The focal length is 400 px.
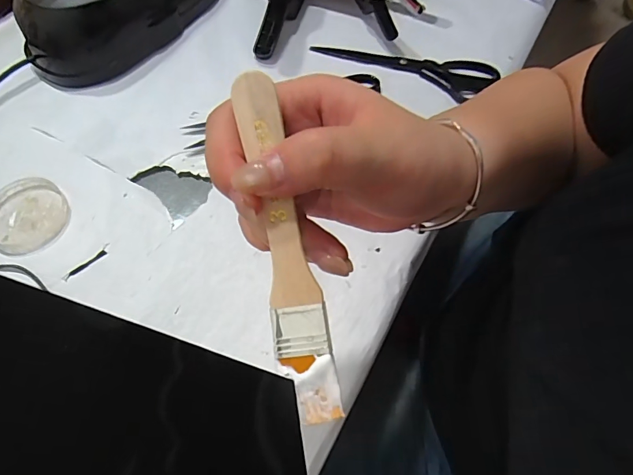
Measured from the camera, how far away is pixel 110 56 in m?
0.535

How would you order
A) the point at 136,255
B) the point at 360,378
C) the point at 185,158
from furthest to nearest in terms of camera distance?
the point at 185,158 → the point at 136,255 → the point at 360,378

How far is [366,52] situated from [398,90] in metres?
0.073

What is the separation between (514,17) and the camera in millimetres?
618

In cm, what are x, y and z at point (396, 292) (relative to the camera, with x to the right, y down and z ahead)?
(7.7, 5.4, 40.2)

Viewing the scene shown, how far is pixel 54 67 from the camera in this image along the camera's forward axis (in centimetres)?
50.2

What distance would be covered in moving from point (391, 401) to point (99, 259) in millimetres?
386

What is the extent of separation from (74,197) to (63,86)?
7.39 inches

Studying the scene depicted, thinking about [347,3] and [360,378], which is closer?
[360,378]

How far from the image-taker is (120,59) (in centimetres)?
53.8

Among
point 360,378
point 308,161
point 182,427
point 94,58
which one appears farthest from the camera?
point 94,58

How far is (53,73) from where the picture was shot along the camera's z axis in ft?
1.661

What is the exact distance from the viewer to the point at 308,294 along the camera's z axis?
154 mm

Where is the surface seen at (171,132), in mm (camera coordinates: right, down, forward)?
(-179, -130, 482)

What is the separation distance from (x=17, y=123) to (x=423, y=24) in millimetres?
566

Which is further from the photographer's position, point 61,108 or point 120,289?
point 61,108

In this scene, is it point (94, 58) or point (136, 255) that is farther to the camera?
point (94, 58)

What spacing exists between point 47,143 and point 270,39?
319mm

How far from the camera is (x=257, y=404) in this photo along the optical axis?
0.130 m

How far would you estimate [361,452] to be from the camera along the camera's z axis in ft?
1.615

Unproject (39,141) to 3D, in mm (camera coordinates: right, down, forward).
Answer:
(-341, -118, 468)

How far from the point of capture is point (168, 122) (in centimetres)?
48.5

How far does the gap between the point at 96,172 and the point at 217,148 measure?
0.367m
